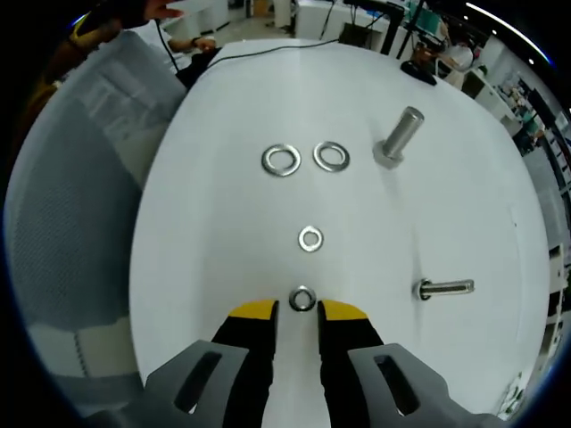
Quick sanity check: the large bolt at (399,134) more than 200 mm out from the camera? Answer yes or no.
Answer:
No.
What distance is the small bolt at (445,287) from the camera at?
Answer:
Approx. 94 mm.
distance the small bolt at (445,287) and the spot at (244,168)
Answer:
Approx. 189 mm.
Does the spot at (244,168) lie farther from the camera than the spot at (310,260)? Answer yes or no.
Answer:
Yes.
Which is nearer to us in this shot, the spot at (318,374) or the spot at (417,275)?
Answer:
The spot at (318,374).
What distance is the spot at (249,77) from the camera at?
Answer:
Approx. 219 mm.
